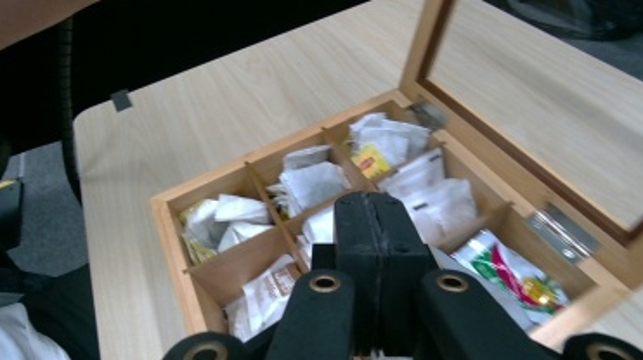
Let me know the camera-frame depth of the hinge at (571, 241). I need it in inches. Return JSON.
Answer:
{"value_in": 9.0}
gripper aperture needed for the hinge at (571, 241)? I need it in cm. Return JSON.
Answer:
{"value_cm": 1.9}
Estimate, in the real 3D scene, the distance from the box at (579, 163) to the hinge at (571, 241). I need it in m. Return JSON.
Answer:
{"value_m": 0.167}
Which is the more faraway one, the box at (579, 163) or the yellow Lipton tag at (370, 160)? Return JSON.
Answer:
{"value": "box"}
